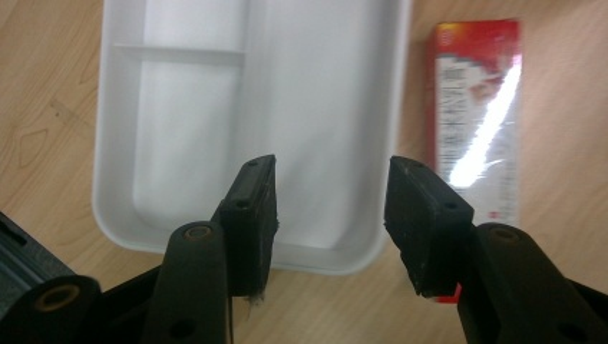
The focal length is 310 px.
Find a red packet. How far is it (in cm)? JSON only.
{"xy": [476, 113], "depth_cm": 15.2}
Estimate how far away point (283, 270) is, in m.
0.186
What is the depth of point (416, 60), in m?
0.176
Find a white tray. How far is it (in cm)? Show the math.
Location: (251, 108)
Edges: (97, 120), (395, 139)
Size in pixels = √((395 - 97)² + (139 - 120)²) = 299 px
Physical size ≈ 17.3 cm
Distance from the camera = focal length · physical size / size in pixels = 310 · 17.3 / 299 = 17.9 cm
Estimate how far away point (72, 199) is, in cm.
20.0
